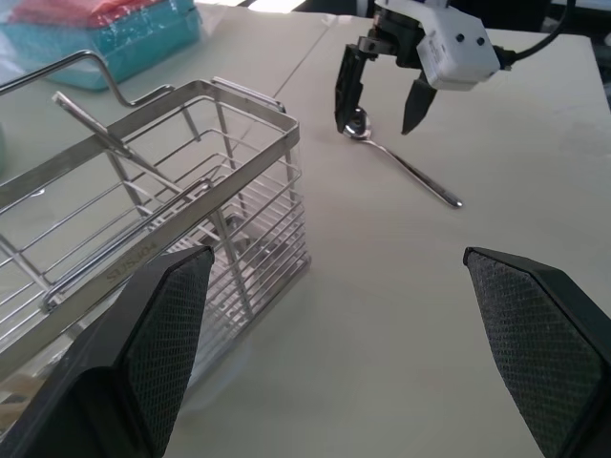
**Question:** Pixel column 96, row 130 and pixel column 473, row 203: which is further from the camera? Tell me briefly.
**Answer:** Probably pixel column 473, row 203.

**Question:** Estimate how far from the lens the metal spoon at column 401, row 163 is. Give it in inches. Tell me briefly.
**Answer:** Around 14.4 inches.

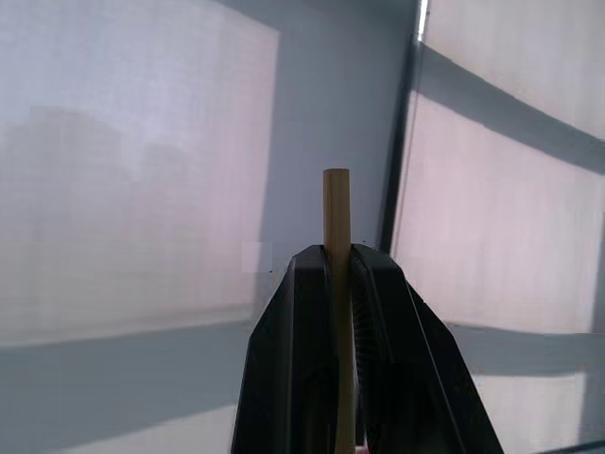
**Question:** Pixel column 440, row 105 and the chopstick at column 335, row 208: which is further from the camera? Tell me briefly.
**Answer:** Probably pixel column 440, row 105.

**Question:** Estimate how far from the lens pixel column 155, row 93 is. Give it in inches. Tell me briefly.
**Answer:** Around 19.3 inches.

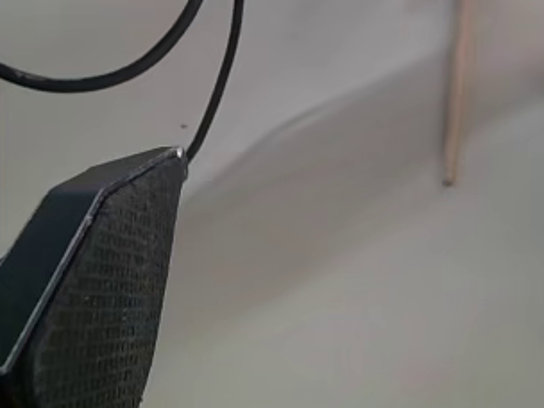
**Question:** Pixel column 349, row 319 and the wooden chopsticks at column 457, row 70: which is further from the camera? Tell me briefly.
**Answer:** Probably the wooden chopsticks at column 457, row 70.

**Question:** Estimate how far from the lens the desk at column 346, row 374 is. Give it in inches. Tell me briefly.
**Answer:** Around 10.8 inches.

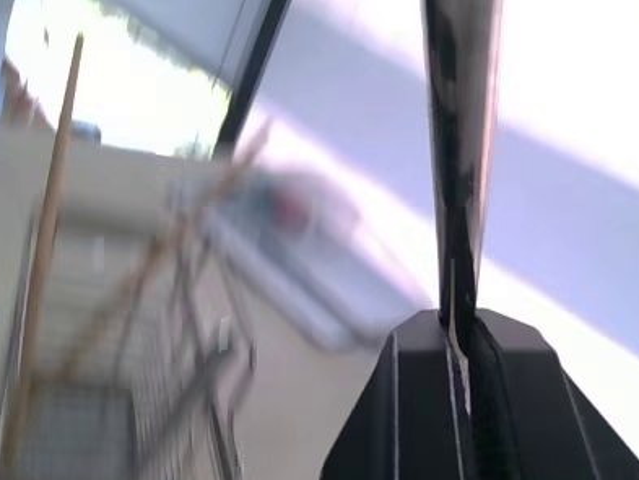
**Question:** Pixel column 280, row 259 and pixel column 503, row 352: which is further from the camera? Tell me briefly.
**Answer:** Probably pixel column 280, row 259.

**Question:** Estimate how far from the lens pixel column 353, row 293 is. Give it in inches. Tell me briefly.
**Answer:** Around 28.9 inches.

